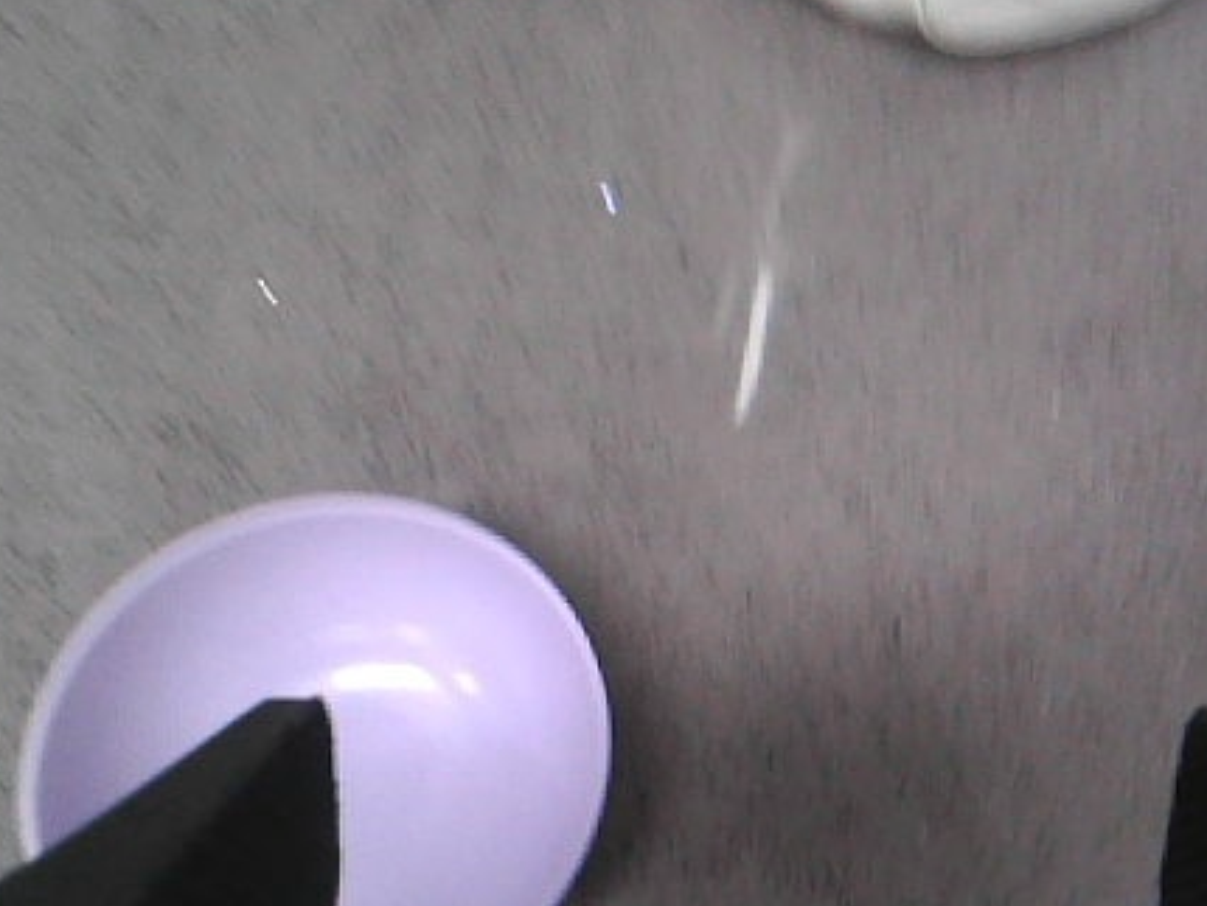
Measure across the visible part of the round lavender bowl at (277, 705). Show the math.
Actual span ~ 13.7 cm
Edges: (113, 589), (557, 904)
Span in pixels = sqrt((557 - 113)**2 + (904 - 589)**2) = 544 px
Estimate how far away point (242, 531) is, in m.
0.368
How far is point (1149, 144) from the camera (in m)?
0.610
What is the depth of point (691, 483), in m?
0.478
